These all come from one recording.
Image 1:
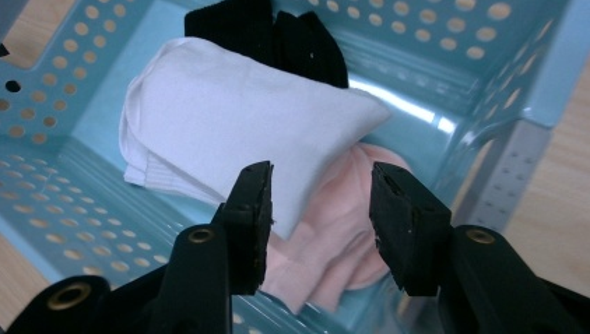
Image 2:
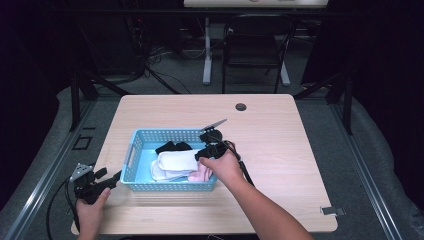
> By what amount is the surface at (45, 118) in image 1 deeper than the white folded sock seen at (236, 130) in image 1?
6.0 centimetres
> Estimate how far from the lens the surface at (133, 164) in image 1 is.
21.8 centimetres
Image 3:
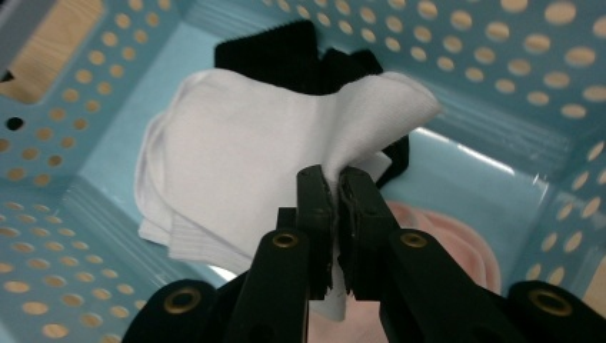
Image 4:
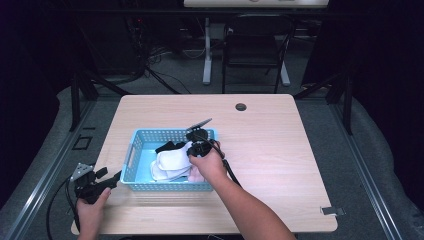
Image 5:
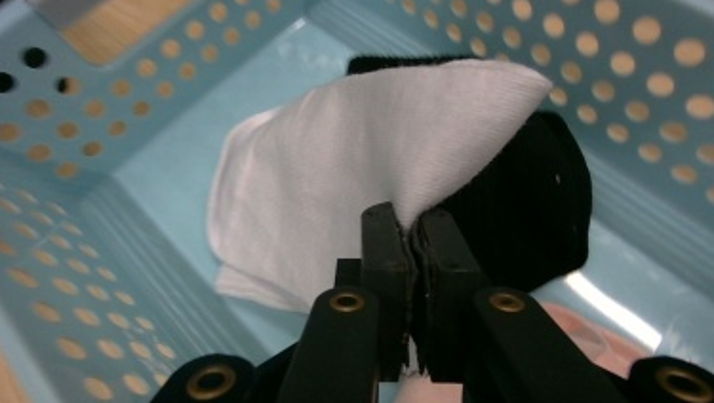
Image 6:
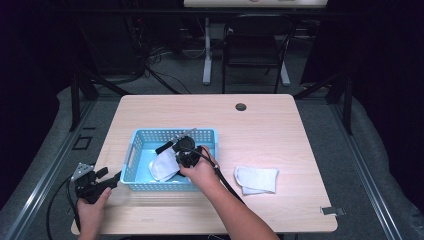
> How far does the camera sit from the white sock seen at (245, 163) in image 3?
16.7 centimetres
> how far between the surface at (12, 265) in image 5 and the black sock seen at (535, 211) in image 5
18.3 centimetres
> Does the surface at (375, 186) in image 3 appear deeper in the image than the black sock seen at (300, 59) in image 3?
No
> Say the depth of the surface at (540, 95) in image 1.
9.8 centimetres
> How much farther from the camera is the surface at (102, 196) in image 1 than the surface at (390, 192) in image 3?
5.9 centimetres
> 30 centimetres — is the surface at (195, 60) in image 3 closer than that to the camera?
Yes
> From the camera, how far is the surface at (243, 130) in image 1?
17.2 centimetres
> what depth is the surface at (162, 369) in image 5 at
14.8 centimetres
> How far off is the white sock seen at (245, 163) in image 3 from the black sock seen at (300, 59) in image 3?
7.2 centimetres
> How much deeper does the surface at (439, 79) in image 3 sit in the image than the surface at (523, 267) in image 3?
2.9 centimetres
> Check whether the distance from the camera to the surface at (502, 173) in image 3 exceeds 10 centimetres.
Yes
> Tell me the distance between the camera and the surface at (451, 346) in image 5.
7.7 centimetres
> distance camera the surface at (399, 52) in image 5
22.9 centimetres
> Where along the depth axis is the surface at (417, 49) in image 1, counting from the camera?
18.6 centimetres
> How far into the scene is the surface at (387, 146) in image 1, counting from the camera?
18.8 centimetres
